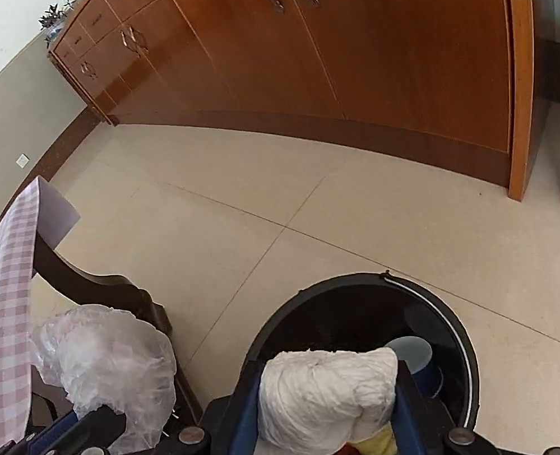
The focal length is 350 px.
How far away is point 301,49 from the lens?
66.4 centimetres

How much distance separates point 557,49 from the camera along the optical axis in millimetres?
567

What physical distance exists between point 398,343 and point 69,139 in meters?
2.83

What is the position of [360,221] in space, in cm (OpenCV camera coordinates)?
(16.7, -1.4, 70.9)

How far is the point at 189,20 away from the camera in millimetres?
782

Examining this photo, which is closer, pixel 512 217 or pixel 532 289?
pixel 532 289

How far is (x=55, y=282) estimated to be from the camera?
0.55m

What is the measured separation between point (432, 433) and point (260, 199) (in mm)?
840

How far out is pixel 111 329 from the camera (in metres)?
0.15

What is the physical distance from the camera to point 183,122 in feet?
4.60

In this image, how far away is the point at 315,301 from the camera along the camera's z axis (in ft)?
1.21

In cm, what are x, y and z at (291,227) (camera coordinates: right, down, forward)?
(2.5, 0.1, 78.3)

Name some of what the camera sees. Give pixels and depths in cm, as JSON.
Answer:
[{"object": "white paper wad", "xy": [326, 398], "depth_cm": 8.6}, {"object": "blue cup", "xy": [419, 362], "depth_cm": 34.6}, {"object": "black bin", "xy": [455, 325], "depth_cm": 27.4}]

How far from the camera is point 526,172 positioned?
0.52 m

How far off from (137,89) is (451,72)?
1.34 metres

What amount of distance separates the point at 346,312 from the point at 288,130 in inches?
27.58

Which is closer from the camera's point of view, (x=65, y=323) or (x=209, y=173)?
(x=65, y=323)
